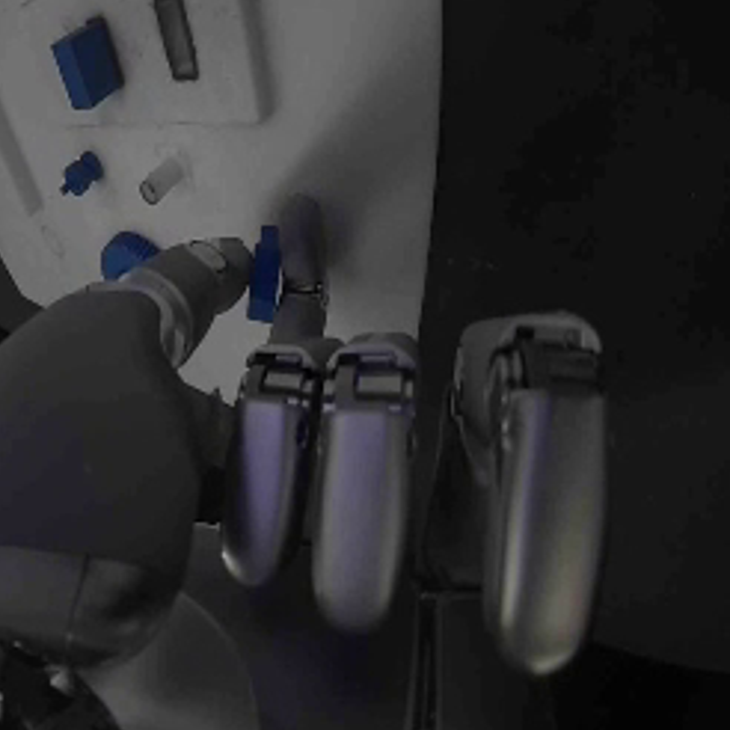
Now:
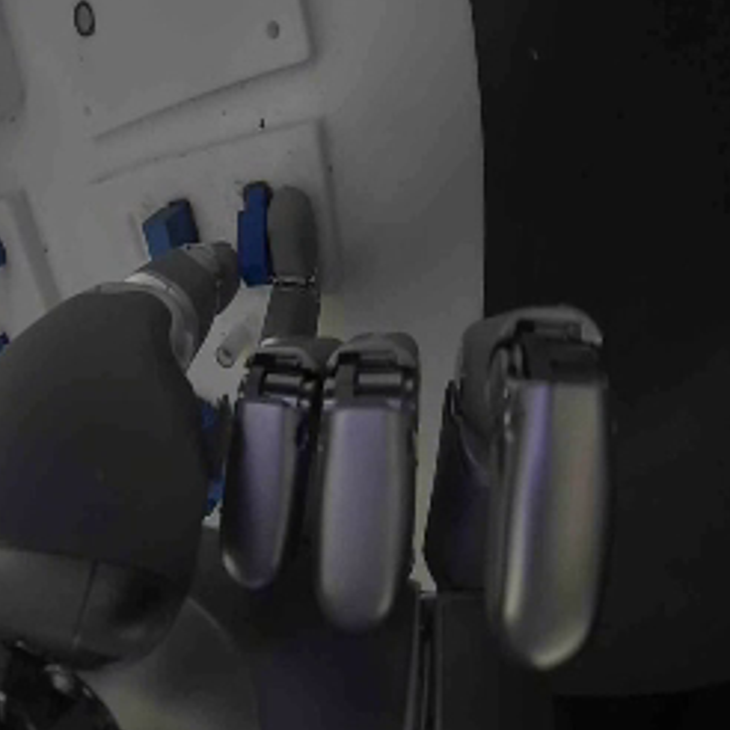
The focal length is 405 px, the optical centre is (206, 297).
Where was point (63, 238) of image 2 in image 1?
[6, 70]
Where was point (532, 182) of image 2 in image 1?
[515, 9]
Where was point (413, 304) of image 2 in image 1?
[355, 143]
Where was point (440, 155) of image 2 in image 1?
out of view
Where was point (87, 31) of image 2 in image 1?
out of view
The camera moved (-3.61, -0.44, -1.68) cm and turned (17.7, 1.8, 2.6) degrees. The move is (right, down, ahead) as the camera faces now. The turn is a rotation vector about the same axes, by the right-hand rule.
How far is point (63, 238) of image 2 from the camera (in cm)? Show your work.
In image 1: (6, 70)
Lens distortion: too large to triangulate
Depth ≈ 22.8 cm
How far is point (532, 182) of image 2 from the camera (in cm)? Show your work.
In image 1: (515, 9)
Lens distortion: too large to triangulate
Depth ≈ 10.3 cm
